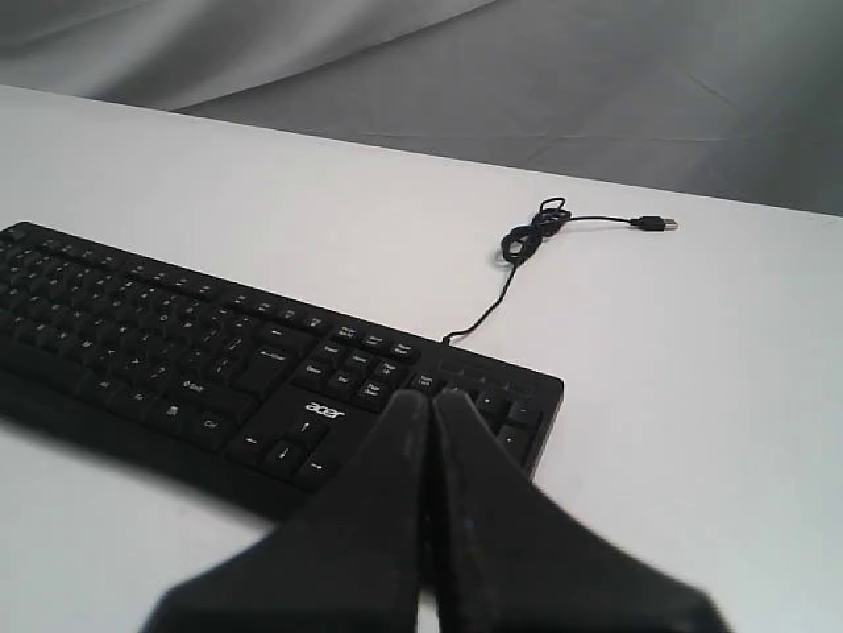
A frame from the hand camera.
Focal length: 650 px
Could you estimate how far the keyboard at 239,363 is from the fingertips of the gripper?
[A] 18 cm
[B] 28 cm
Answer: [B] 28 cm
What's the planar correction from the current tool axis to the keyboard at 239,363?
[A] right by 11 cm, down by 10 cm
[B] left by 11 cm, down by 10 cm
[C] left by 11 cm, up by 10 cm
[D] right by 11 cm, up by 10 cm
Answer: [B] left by 11 cm, down by 10 cm
